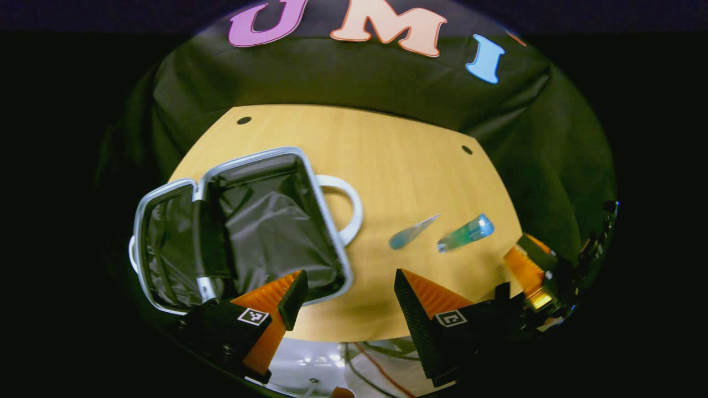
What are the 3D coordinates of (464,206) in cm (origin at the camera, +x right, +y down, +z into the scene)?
(30.7, 1.4, 42.3)

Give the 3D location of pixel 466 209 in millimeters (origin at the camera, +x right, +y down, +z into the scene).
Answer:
(311, 24, 418)

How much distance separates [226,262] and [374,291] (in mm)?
267

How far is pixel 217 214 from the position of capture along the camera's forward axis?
27.1 cm

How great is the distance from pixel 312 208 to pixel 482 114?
0.764 meters

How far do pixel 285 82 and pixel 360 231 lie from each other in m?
0.603

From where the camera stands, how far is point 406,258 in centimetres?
32.2

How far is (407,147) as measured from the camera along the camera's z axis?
0.508m

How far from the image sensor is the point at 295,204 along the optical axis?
329 millimetres

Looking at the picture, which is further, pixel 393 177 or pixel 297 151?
pixel 393 177

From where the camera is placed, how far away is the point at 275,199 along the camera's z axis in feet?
1.062

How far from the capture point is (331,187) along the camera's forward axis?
1.244 feet

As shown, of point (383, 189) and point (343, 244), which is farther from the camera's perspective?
point (383, 189)

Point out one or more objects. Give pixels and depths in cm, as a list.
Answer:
- open suitcase (243, 221): 29.2 cm

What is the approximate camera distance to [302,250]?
0.288 m

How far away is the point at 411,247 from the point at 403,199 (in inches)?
5.01

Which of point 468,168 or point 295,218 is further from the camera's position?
point 468,168

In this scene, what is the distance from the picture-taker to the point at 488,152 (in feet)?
2.202
